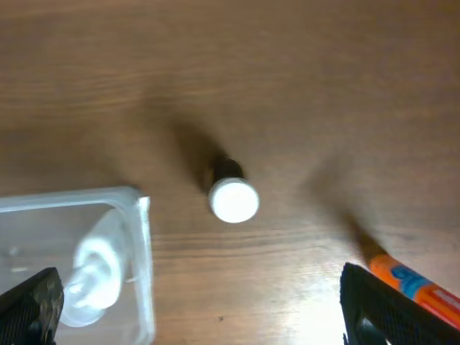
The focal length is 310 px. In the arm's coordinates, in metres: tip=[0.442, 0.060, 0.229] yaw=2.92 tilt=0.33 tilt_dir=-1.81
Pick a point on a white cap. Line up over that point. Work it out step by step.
White cap: pixel (234, 195)
Going straight down, the gripper lands at: (189, 181)
Error right in the image: about 0.032 m
Error up in the image: about 0.005 m (as if seen from straight overhead; perspective puts the point's pixel below the landing spot)
Image right, in the arm's axes = (cos(yaw), sin(yaw)) = (cos(2.92), sin(2.92)) = (-0.976, 0.220)
Image up, in the arm's axes = (-sin(yaw), cos(yaw)) = (-0.220, -0.976)
Move = error right * image right + error up * image up = 0.032 * (-0.976, 0.220) + 0.005 * (-0.220, -0.976) = (-0.032, 0.002) m
New position = tip + move = (0.442, 0.060) + (-0.032, 0.002) = (0.410, 0.062) m
Distance to move = sqrt((-0.032)^2 + 0.002^2) = 0.032 m
Lined up already (within 0.02 m)? 0.032 >= 0.02, so no
